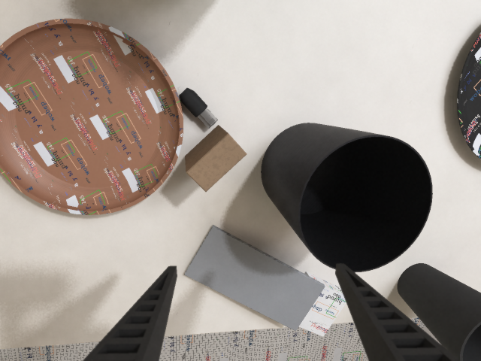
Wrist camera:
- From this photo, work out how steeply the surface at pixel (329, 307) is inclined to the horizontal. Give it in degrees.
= 0
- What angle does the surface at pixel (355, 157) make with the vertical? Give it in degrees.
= 2
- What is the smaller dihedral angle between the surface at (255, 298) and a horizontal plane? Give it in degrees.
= 8
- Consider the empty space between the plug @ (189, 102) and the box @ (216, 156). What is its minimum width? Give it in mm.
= 5
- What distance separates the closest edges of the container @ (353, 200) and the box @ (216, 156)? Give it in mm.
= 32
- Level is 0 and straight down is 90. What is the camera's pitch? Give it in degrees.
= 72
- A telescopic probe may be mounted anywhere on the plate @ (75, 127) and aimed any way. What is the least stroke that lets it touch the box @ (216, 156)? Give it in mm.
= 7
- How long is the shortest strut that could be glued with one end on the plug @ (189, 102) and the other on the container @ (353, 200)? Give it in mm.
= 57
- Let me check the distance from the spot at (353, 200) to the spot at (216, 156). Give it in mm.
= 154
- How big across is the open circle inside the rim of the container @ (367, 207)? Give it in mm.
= 97
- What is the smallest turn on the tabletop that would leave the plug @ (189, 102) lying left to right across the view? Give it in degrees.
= 48
